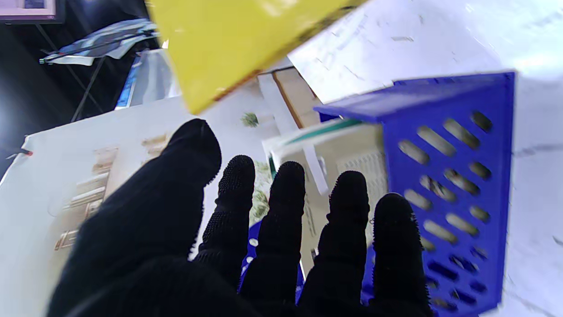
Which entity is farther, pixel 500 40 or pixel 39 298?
pixel 39 298

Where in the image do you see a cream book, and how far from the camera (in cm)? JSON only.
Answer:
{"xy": [335, 161], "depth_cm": 21.5}

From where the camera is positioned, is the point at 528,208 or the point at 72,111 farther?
the point at 72,111

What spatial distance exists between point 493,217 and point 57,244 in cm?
99.1

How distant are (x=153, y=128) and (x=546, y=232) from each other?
1.122 meters

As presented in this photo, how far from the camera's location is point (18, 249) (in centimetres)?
69.0

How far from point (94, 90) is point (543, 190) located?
529.4 centimetres

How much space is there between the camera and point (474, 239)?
0.840 ft

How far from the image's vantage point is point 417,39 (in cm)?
30.9

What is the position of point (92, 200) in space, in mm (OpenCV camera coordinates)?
(-629, 139, 792)

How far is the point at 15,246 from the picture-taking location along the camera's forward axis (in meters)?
0.697

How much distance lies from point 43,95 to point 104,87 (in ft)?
3.679

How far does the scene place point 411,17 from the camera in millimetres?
307

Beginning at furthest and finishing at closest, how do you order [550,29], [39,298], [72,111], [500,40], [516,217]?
[72,111] > [39,298] > [516,217] > [500,40] > [550,29]

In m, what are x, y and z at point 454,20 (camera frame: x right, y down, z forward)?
(0.172, -0.136, 0.255)

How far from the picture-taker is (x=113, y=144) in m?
0.969

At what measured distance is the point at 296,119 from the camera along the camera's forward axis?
0.993 meters

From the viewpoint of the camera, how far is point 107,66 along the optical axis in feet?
14.190
